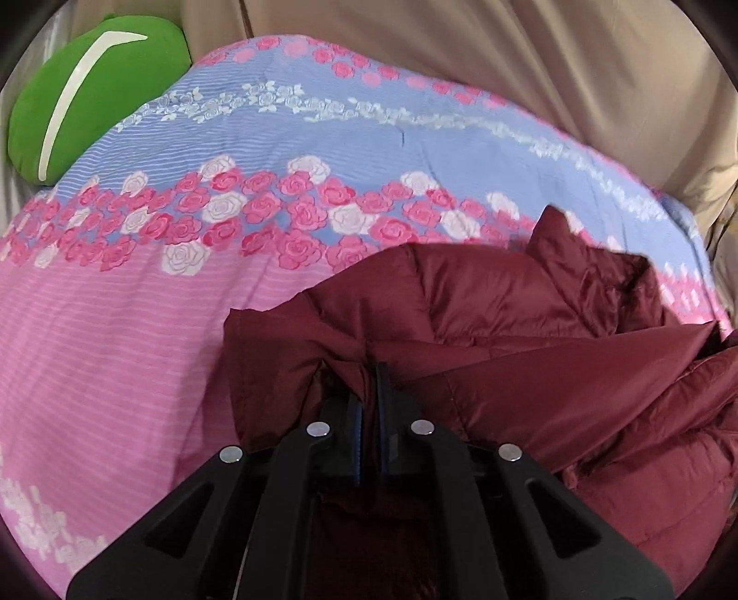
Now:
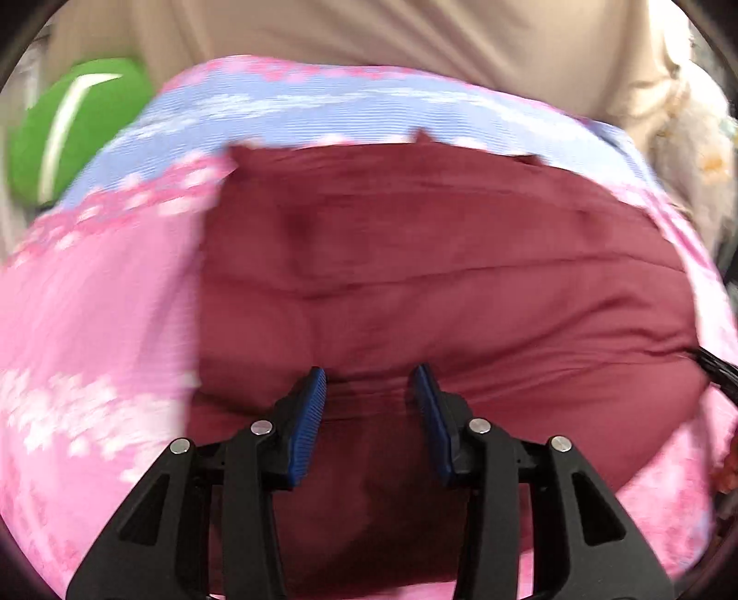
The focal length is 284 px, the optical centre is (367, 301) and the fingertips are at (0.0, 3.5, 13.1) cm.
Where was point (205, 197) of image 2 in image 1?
[226, 246]
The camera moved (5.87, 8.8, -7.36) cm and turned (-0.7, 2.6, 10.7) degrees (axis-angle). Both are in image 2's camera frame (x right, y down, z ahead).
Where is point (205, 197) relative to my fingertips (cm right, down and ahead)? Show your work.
Same point in image 1: (226, 246)
Lens distortion: too large to triangulate
Estimated depth ≈ 22.5 cm
Right of the camera ≈ -15.4 cm
Down from the camera ≈ -9.8 cm
Offset = (right, down, depth) − fingertips = (-15.4, -9.8, 22.5) − (0.0, 3.5, 13.1) = (-15.4, -13.3, 9.4) cm
If I closed now, would that point be between the fingertips? no
